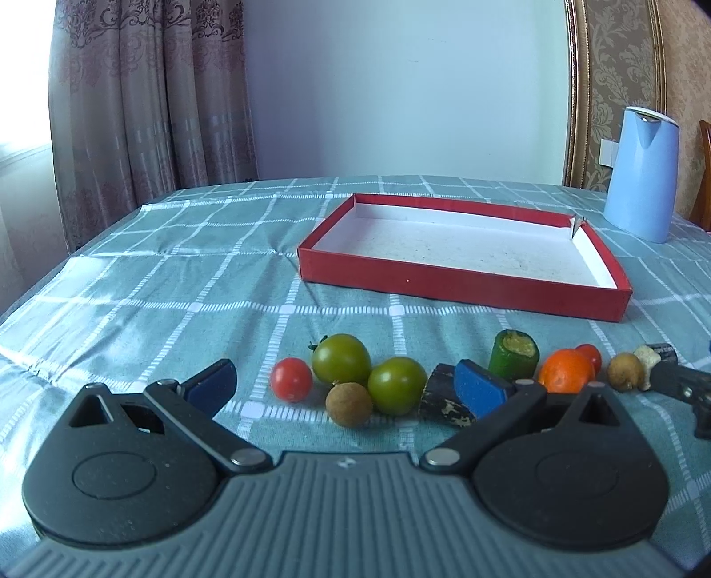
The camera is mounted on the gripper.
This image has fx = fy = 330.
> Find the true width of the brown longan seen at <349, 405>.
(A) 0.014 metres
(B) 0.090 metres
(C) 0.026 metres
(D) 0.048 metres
(C) 0.026 metres
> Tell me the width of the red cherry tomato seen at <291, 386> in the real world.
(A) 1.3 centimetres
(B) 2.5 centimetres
(B) 2.5 centimetres
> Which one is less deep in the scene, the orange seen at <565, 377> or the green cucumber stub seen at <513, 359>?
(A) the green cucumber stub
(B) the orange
(B) the orange
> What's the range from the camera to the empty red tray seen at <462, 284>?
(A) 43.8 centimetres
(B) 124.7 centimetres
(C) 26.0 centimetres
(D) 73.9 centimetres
(C) 26.0 centimetres
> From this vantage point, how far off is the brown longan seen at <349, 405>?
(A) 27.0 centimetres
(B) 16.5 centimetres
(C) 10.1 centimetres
(B) 16.5 centimetres
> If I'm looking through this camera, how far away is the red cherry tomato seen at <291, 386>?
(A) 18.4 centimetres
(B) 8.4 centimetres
(A) 18.4 centimetres
